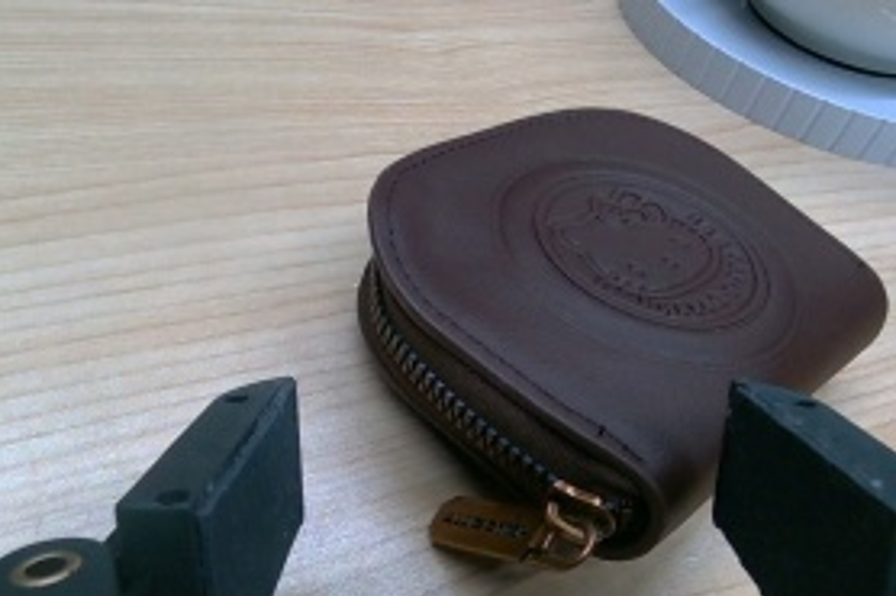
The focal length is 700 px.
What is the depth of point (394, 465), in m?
0.133
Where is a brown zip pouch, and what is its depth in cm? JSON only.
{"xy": [597, 278], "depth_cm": 13.0}
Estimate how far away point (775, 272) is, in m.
0.144
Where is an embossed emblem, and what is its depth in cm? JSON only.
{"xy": [636, 243], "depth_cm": 13.9}
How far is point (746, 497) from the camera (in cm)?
9.2
